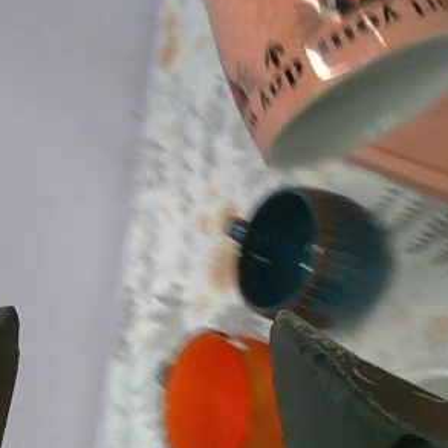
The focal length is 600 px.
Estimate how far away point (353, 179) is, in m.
0.391
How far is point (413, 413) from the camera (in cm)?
8.4
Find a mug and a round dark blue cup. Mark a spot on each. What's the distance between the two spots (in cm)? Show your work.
Mug: pixel (338, 37), depth ≈ 16.0 cm
Round dark blue cup: pixel (315, 256), depth ≈ 31.9 cm
Difference across the image ≈ 7.2 cm
Depth difference = 31.9 - 16.0 = 15.9 cm
Straight-line distance = √(difference across the image² + depth difference²) = √(7.2² + 15.9²) = 17.5 cm
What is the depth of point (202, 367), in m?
0.384
